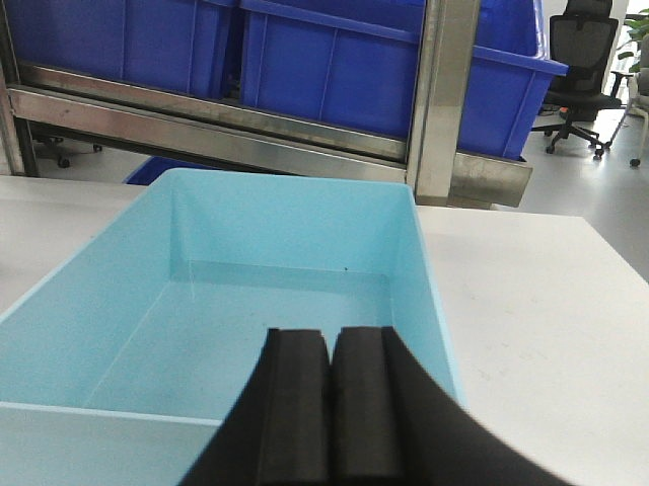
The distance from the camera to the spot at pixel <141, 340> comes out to 407 millimetres.
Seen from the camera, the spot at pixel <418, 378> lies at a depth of 90 millimetres.
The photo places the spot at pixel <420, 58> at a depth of 655 millimetres.
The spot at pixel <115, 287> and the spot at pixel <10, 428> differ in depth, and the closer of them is the spot at pixel <10, 428>.
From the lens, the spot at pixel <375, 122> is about 726 millimetres away.
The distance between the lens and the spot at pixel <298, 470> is 69 millimetres.
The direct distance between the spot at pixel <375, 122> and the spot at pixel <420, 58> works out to 110 millimetres.
